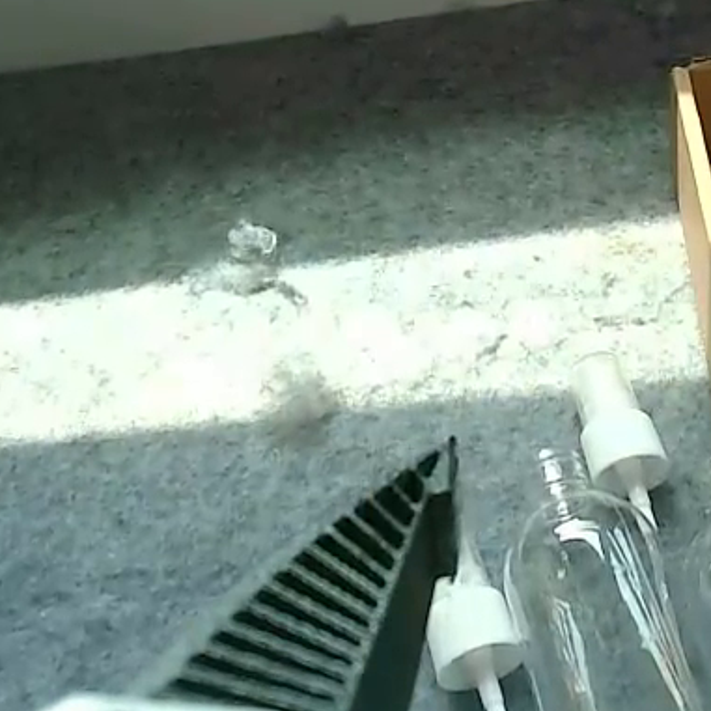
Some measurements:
[request] I'd like to know the width of the white spray tops. Use inches.
[reply] Approx. 0.8 inches
[request] Let me know the depth of the white spray tops. Use inches.
[reply] Approx. 9.3 inches
